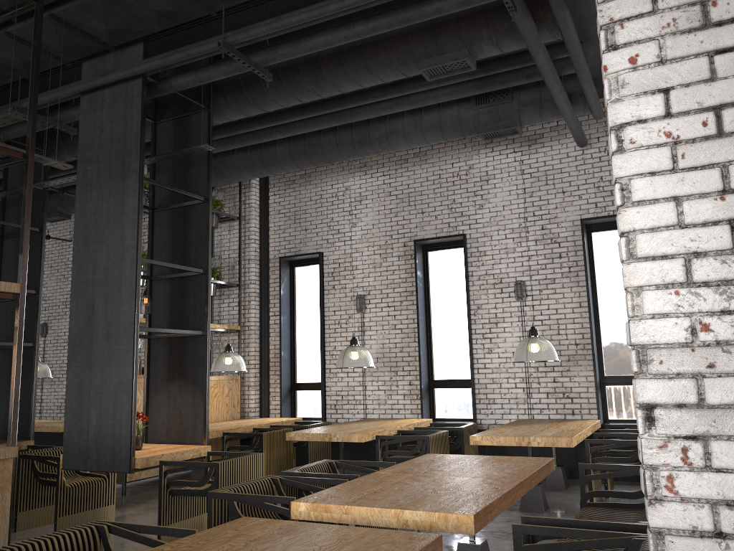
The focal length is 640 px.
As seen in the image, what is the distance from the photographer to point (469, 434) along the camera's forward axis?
26.1 ft

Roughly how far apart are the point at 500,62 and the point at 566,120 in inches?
51.1

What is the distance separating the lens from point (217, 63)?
19.5 ft

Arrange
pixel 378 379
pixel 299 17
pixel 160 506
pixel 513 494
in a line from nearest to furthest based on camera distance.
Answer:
pixel 513 494 < pixel 299 17 < pixel 160 506 < pixel 378 379

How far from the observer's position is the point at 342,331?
9.92 meters

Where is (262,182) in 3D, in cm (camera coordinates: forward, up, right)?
(1096, 138, -180)

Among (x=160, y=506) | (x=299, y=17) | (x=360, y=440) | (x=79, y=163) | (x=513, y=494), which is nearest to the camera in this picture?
(x=513, y=494)

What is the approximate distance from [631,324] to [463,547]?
3.32m

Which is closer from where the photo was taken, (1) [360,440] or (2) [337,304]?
(1) [360,440]

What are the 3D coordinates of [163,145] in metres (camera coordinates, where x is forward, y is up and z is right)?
(7.11, 1.31, -2.27)

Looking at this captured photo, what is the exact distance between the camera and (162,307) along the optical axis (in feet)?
22.3

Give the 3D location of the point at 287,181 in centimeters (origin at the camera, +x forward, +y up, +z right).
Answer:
(1081, 138, -136)

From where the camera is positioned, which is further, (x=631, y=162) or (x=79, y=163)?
(x=79, y=163)

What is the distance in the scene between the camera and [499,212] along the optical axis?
29.7 feet

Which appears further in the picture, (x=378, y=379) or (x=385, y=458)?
(x=378, y=379)

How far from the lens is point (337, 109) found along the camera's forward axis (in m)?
7.61

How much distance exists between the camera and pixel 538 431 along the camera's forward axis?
21.8 feet

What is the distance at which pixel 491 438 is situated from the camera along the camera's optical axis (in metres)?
6.29

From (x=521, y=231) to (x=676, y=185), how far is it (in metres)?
7.50

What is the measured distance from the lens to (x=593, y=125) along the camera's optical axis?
8636mm

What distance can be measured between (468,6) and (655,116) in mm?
3737

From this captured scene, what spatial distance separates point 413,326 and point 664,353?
795 centimetres

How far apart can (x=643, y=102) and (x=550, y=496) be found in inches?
251
